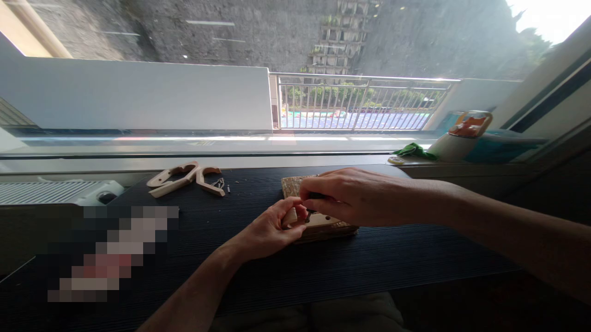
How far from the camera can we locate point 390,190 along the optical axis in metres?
0.119

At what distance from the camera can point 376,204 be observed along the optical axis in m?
0.118

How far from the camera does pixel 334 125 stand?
9.860 feet

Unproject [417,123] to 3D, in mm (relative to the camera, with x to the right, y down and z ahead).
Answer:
(2640, -1305, 3283)

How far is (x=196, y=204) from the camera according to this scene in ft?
1.107

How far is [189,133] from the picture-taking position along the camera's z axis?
0.513 m

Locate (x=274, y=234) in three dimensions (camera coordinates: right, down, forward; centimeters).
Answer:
(-3.2, 11.9, 19.4)

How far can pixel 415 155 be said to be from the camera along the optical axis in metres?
0.623

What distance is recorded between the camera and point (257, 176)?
1.459 feet

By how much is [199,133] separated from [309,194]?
547mm

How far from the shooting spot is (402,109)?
9.891 feet

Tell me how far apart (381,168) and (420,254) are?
33.1 cm

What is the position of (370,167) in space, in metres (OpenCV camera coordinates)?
(0.249, 0.000, 0.511)

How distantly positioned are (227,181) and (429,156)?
0.765 metres

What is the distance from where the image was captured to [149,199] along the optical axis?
0.323 metres

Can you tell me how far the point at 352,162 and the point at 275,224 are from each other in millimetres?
446

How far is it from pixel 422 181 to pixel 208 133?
24.04 inches
